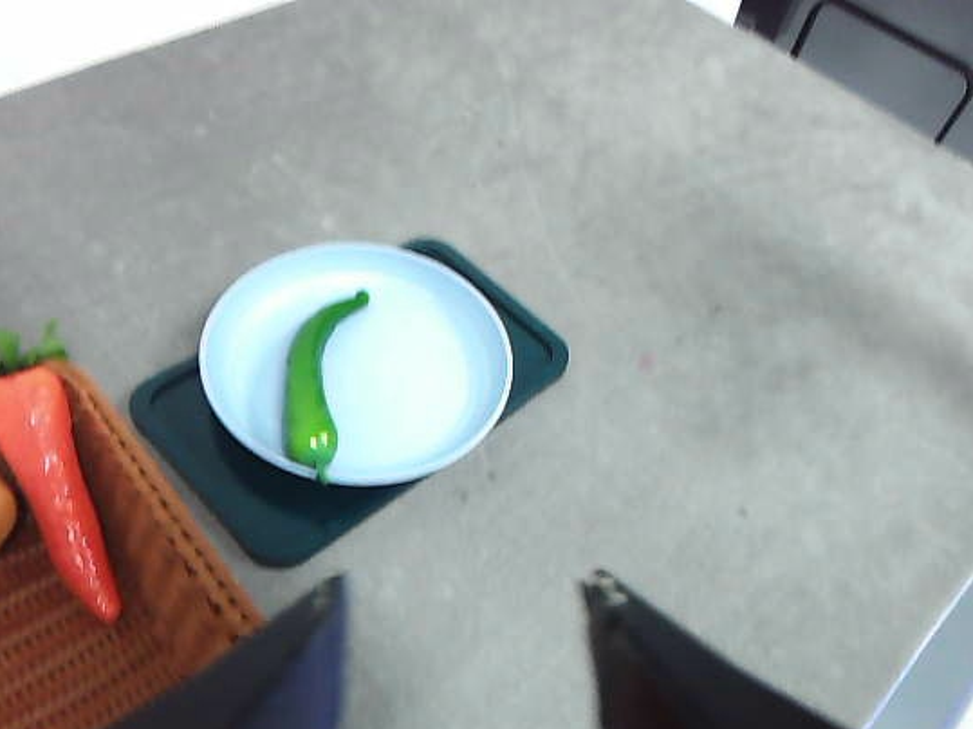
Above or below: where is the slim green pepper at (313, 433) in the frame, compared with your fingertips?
above
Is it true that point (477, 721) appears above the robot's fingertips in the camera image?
no
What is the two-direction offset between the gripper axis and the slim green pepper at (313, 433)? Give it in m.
0.093 m to the left, 0.099 m down
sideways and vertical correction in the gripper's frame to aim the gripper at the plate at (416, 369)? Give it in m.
0.036 m to the left, 0.083 m down
